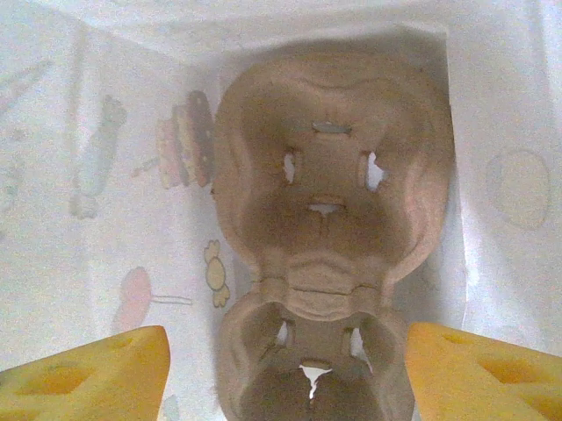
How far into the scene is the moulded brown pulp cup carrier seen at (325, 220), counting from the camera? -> 186 mm
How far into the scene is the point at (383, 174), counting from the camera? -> 186 mm
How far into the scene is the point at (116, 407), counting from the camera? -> 67 mm
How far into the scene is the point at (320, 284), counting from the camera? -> 165 mm
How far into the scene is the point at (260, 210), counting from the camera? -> 175 mm
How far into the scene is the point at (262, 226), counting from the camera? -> 174 mm
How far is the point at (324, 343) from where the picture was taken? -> 224 mm
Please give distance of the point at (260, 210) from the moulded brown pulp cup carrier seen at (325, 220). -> 37 mm
